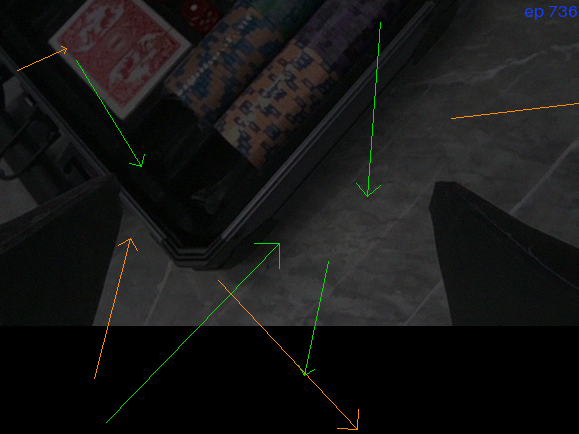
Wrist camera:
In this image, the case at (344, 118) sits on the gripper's right.
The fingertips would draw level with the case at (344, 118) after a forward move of 0.111 m.
